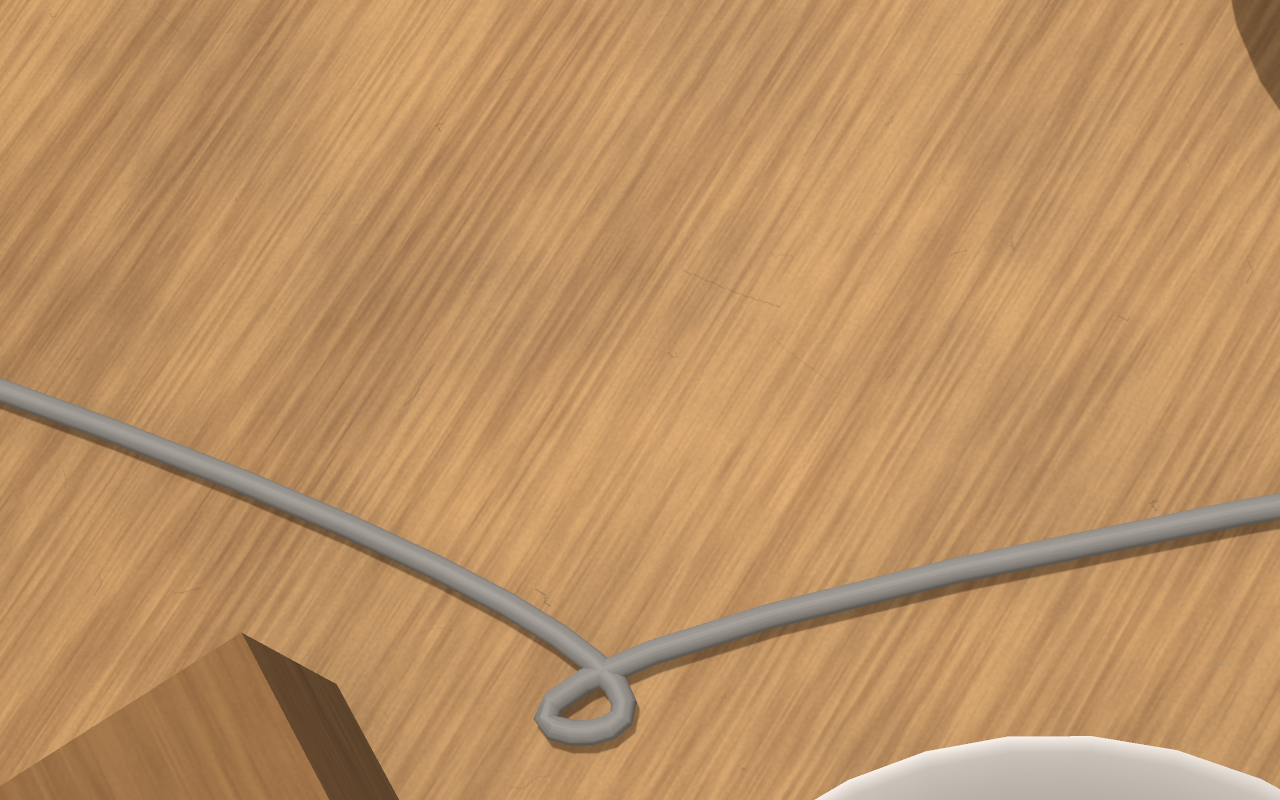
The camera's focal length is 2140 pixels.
Query: Find the real distance, not the image one, between point (711, 152) and point (201, 737). In centimeters, please.
Result: 15.8 cm.
Query: Quick one: depth of point (1213, 789) (centimeters)?
Result: 36.6 cm.
Query: Could you check if point (711, 152) is closer to the camera than 20 cm?
Result: Nope.
Query: Find the distance between point (1235, 612) and the camera. In centimeters, please.
Result: 39.0 cm.
Query: In this picture, how far from the camera is point (298, 770) (centimeters)?
Result: 36.2 cm.
